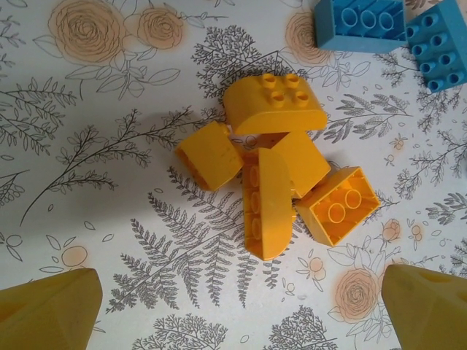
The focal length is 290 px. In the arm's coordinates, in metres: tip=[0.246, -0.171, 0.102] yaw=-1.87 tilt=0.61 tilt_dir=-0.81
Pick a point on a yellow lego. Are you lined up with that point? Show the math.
Yellow lego: pixel (266, 103)
Going straight down, the gripper lands at: (194, 240)
Error right in the image ≈ 0.036 m
Error up in the image ≈ 0.080 m
Image right, in the arm's axes = (cos(yaw), sin(yaw)) = (cos(-1.87), sin(-1.87)) = (-0.295, -0.956)
Image up, in the arm's axes = (-sin(yaw), cos(yaw)) = (0.956, -0.295)
Move = error right · image right + error up · image up = 0.036 · (-0.295, -0.956) + 0.080 · (0.956, -0.295) = (0.066, -0.058) m
New position = tip + move = (0.246, -0.171) + (0.066, -0.058) = (0.312, -0.229) m
Distance to move = √(0.066² + (-0.058)²) = 0.088 m
Lined up (within 0.02 m)? 0.088 ≥ 0.02, so no
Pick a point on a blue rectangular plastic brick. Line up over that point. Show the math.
Blue rectangular plastic brick: pixel (357, 25)
Going straight down, the gripper lands at: (194, 240)
Error right in the image ≈ 0.111 m
Error up in the image ≈ 0.146 m
Image right, in the arm's axes = (cos(yaw), sin(yaw)) = (cos(-1.87), sin(-1.87)) = (-0.295, -0.956)
Image up, in the arm's axes = (-sin(yaw), cos(yaw)) = (0.956, -0.295)
Move = error right · image right + error up · image up = 0.111 · (-0.295, -0.956) + 0.146 · (0.956, -0.295) = (0.107, -0.149) m
New position = tip + move = (0.246, -0.171) + (0.107, -0.149) = (0.353, -0.320) m
Distance to move = √(0.107² + (-0.149)²) = 0.183 m
Lined up already (within 0.02 m)? 0.183 ≥ 0.02, so no
